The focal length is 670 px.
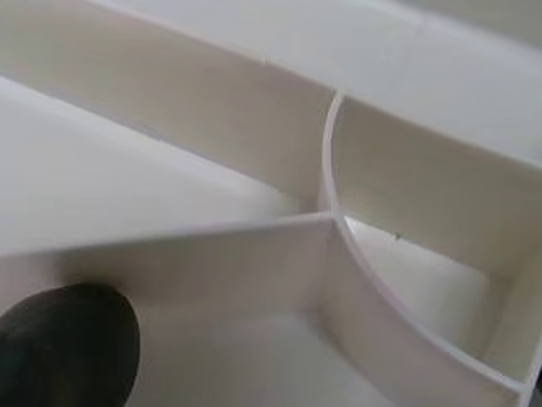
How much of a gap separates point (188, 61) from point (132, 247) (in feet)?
0.108

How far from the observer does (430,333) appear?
0.284 ft

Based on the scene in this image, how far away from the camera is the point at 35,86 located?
0.454ft

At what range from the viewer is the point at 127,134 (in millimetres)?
133

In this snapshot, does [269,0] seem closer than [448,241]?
No

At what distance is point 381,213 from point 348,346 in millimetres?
24

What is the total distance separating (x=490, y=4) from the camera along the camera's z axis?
142mm

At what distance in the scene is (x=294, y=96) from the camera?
10.3cm

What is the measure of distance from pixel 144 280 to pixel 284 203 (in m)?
0.029

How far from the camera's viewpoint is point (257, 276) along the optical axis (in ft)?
0.334

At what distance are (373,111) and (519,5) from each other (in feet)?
0.208

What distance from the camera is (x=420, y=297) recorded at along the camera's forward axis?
109 millimetres

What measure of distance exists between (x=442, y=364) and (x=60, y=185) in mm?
79

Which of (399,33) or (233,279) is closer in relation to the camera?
(233,279)

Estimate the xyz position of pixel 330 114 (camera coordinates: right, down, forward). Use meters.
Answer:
(0.008, -0.012, 0.096)

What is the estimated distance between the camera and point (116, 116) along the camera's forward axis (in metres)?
0.132

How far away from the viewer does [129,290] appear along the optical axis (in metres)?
0.102

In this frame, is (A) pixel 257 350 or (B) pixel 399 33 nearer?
(A) pixel 257 350

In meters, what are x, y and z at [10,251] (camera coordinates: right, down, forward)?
(-0.038, 0.007, 0.096)

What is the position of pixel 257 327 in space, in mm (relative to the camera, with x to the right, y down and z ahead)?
(-2, 20, 109)
